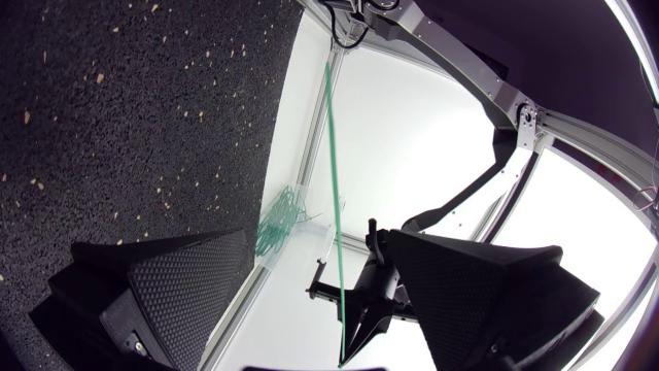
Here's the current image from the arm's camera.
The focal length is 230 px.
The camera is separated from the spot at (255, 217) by 46.7 centimeters.
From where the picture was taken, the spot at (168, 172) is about 17.5 centimeters away.
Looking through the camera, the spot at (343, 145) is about 79.4 centimeters away.
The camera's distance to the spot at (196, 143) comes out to 20.4 centimeters.
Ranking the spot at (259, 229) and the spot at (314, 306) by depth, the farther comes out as the spot at (314, 306).
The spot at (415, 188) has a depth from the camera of 78.8 centimeters.
